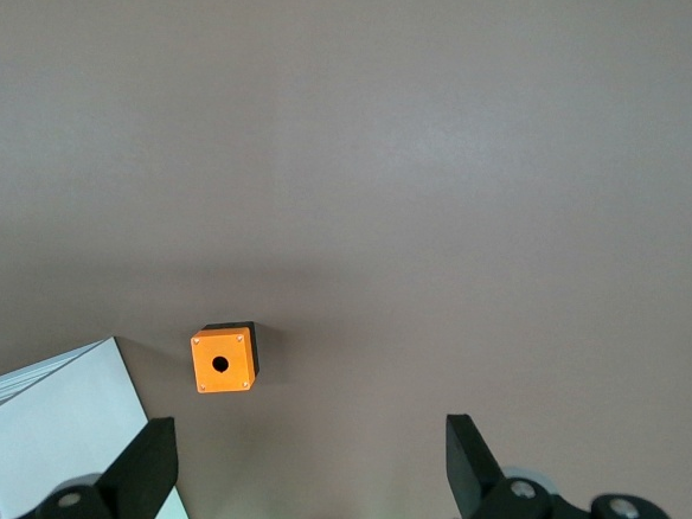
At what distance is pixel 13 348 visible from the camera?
0.688 metres

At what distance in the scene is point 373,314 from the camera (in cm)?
65.5

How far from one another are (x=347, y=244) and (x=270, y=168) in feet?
0.487

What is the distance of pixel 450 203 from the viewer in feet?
2.050

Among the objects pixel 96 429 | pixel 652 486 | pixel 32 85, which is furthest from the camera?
pixel 652 486

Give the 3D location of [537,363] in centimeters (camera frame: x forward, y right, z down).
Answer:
(65.7, 27.4, 14.8)

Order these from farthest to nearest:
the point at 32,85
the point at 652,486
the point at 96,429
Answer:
the point at 652,486 > the point at 32,85 > the point at 96,429

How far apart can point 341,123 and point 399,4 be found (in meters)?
0.168

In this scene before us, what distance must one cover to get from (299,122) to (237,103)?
8.7cm

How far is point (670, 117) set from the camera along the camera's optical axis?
59.4cm

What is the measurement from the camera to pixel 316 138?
0.618 m

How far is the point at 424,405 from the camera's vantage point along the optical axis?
675 millimetres

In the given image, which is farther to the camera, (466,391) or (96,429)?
(466,391)

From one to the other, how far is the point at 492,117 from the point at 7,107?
2.188 feet

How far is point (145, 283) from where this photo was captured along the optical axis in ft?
2.172

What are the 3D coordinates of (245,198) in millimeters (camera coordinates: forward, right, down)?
(635, -139, -85)

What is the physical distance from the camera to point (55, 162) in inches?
25.14

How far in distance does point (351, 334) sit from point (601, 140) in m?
0.428

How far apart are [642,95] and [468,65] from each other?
0.229m

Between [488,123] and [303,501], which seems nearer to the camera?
[488,123]

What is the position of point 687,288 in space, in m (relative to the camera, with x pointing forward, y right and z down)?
(0.630, 0.471, 0.040)

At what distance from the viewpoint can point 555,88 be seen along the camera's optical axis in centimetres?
59.4
